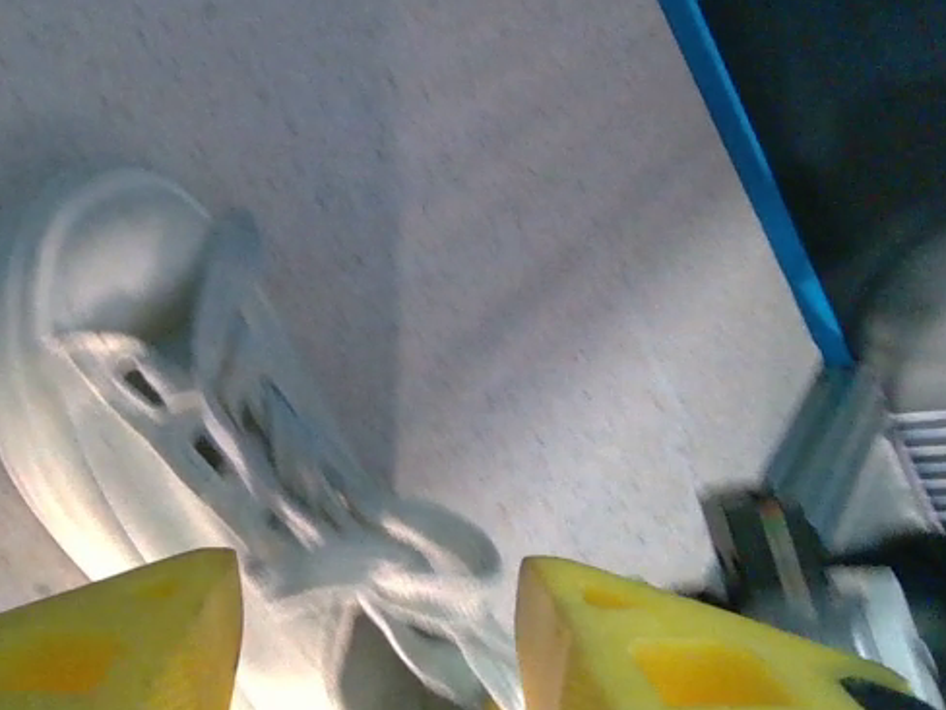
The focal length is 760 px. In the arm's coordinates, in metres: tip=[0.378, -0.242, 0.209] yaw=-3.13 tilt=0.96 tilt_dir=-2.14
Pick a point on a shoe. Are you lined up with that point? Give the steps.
Shoe: pixel (159, 423)
Where the gripper would land if lowered vertically: (9, 555)
Error right in the picture ≈ 0.026 m
Error up in the picture ≈ 0.039 m
Picture right, in the arm's axes = (cos(yaw), sin(yaw)) = (cos(-3.13), sin(-3.13)) = (-1.000, -0.012)
Picture up, in the arm's axes = (-sin(yaw), cos(yaw)) = (0.012, -1.000)
Move = error right × picture right + error up × picture up = 0.026 × (-1.000, -0.012) + 0.039 × (0.012, -1.000) = (-0.026, -0.039) m
Target = tip + move = (0.378, -0.242) + (-0.026, -0.039) = (0.352, -0.281) m
Distance to move = √((-0.026)² + (-0.039)²) = 0.047 m
Lined up (within 0.02 m)? 0.047 ≥ 0.02, so no
